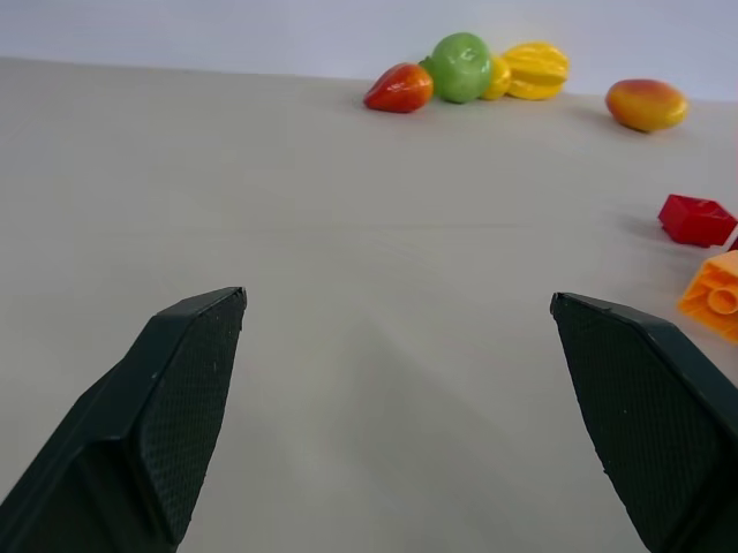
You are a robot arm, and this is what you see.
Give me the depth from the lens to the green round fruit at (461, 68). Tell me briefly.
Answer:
Roughly 54.0 cm.
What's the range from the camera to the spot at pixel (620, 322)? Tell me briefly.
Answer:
About 7.6 cm.
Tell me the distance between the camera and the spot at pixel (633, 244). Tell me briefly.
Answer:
Close to 29.7 cm.
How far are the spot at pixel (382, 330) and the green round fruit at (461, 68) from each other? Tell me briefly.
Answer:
approx 45.3 cm
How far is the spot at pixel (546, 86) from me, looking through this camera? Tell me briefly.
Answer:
Approximately 61.8 cm.
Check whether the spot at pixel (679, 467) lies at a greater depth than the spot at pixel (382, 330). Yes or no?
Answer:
No
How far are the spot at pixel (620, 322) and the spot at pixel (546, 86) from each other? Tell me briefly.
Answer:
They're about 63.7 cm apart.
